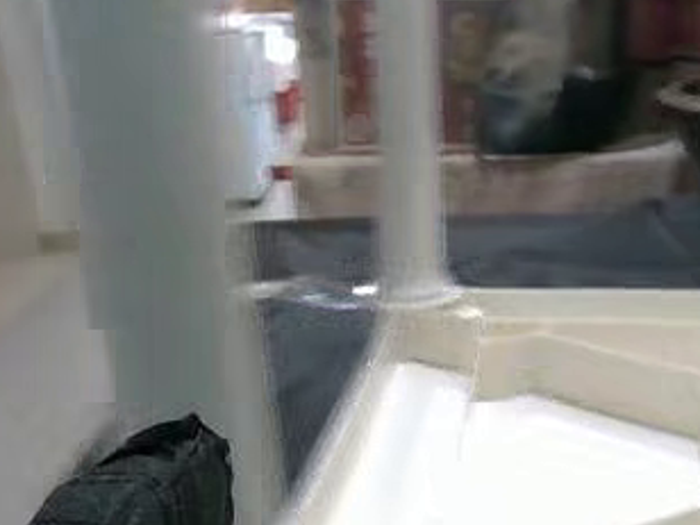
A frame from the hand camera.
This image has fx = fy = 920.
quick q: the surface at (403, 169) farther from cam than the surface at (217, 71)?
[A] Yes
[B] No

A

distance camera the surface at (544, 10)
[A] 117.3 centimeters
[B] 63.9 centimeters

A

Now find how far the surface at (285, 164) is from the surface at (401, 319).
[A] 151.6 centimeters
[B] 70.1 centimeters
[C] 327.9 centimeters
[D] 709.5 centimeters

B

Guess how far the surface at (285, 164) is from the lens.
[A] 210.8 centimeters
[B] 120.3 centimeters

B

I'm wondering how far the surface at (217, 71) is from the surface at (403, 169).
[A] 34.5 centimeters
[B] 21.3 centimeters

A

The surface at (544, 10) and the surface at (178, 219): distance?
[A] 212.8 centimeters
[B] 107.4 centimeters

B

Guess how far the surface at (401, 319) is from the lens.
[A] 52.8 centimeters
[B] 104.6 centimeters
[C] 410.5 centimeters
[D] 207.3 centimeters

A

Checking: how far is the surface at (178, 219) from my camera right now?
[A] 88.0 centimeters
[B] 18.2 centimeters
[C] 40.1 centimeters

B

